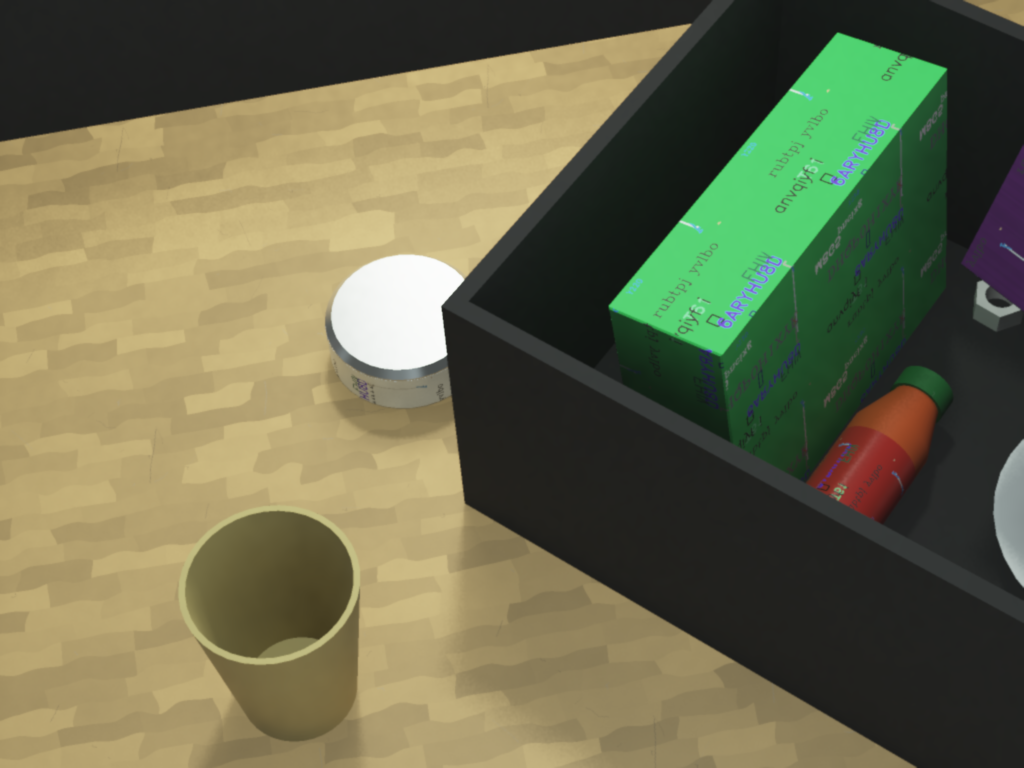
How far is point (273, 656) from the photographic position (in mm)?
1032

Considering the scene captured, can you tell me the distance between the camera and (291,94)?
1.258m

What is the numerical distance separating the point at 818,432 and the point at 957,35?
213mm

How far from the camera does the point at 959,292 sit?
1144 millimetres

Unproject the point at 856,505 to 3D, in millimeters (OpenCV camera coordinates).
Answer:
(170, 60, 1021)

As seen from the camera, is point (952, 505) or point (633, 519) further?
point (952, 505)

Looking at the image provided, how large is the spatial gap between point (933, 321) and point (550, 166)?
242 millimetres

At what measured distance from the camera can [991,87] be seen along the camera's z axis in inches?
41.72

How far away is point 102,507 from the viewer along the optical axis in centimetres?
109.2

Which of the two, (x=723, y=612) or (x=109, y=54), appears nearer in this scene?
(x=723, y=612)

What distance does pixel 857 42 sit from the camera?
103.7 centimetres

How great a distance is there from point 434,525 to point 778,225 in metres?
0.247

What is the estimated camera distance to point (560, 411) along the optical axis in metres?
0.948

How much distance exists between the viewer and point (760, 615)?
3.189 ft

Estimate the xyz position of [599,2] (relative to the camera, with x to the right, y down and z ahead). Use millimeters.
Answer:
(62, -270, 1470)

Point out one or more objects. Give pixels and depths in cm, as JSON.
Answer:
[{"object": "box", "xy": [799, 261], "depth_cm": 95.4}, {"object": "nut", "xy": [992, 312], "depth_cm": 111.9}]

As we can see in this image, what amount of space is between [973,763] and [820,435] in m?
0.194

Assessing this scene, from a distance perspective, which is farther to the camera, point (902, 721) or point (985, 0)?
point (985, 0)
